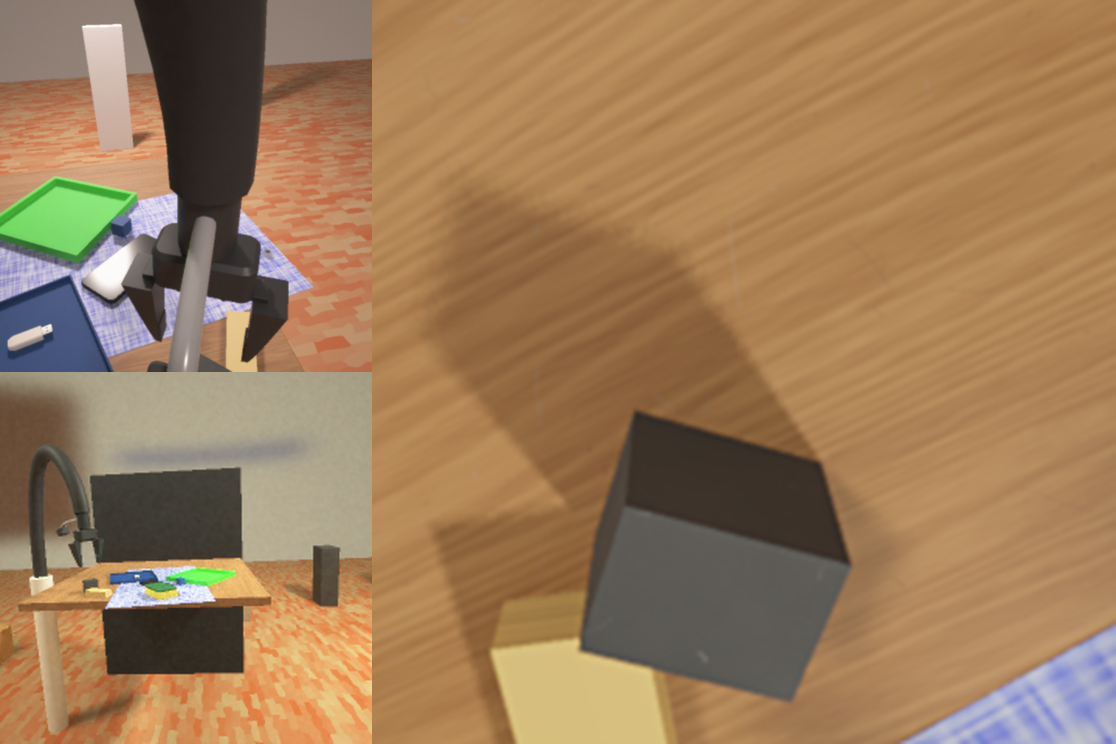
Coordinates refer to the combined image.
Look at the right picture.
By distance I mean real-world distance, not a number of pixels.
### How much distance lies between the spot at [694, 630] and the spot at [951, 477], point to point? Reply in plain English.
Looks like 7.4 cm.

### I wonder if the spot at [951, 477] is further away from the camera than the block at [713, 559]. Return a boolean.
true

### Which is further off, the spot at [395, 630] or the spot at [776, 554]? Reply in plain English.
The spot at [395, 630] is further.

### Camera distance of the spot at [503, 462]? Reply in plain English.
Around 22.2 cm.

